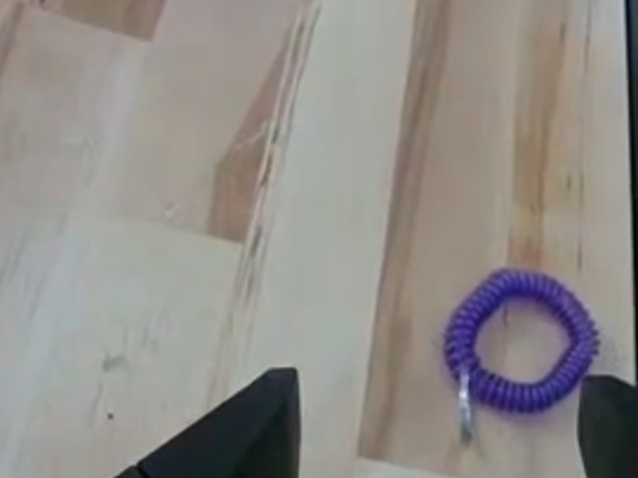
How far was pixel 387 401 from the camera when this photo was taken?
224mm

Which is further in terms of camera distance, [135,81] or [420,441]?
[135,81]

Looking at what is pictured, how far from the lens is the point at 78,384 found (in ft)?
0.672

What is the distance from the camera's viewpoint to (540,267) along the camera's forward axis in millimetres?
259

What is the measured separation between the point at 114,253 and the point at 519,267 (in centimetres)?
13.1

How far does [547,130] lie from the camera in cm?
28.7

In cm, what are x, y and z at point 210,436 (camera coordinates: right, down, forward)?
(-1.2, 2.2, 8.4)

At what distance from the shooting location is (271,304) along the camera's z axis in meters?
0.228

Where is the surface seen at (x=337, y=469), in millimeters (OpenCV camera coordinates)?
(6, 65, 211)

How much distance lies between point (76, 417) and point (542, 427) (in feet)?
0.451

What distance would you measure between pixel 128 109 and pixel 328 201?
69 millimetres

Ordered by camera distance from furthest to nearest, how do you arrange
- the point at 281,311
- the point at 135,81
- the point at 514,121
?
the point at 514,121 → the point at 135,81 → the point at 281,311

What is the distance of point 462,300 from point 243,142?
3.43 inches

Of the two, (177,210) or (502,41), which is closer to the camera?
(177,210)

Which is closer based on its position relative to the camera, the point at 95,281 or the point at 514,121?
the point at 95,281

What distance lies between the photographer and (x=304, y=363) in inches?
8.76

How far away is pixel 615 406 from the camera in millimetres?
90

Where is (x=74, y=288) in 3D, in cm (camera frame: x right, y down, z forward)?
(-6.7, 1.4, 21.6)

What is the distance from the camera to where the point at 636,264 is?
27.2cm

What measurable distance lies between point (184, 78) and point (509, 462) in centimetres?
16.0

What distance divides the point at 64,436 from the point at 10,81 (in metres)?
0.110

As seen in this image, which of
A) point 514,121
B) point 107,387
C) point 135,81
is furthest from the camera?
point 514,121

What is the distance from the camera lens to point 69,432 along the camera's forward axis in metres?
0.199
